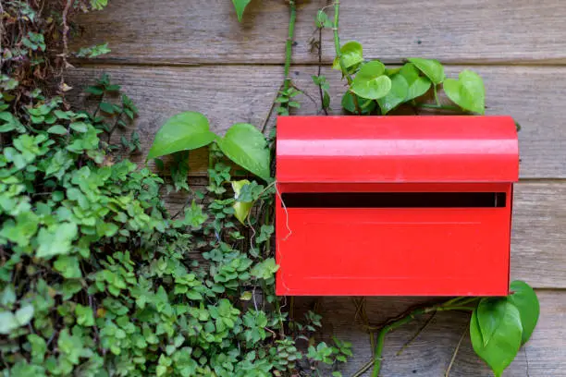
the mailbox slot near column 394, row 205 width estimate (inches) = 13.6
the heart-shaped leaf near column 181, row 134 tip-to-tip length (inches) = 4.2
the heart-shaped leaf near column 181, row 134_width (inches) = 2.3
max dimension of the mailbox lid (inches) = 13.6
